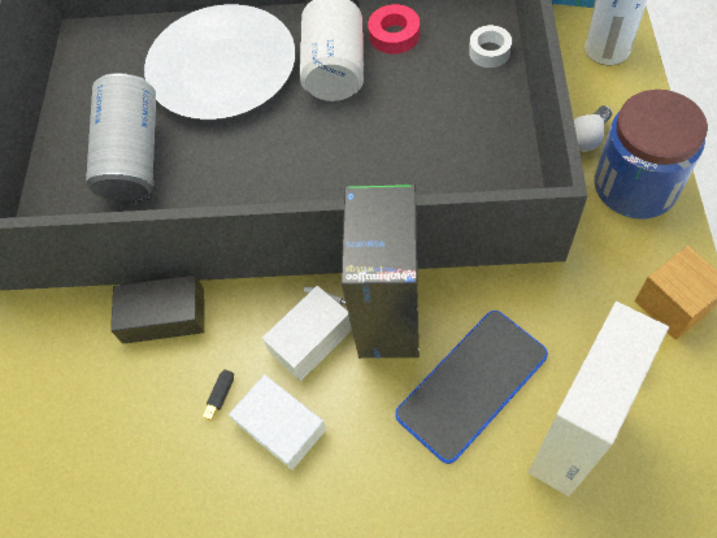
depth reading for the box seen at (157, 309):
731 millimeters
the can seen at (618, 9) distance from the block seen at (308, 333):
478 millimeters
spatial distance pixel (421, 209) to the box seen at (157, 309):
275 millimeters
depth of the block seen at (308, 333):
701 millimeters
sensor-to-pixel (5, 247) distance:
716 millimeters
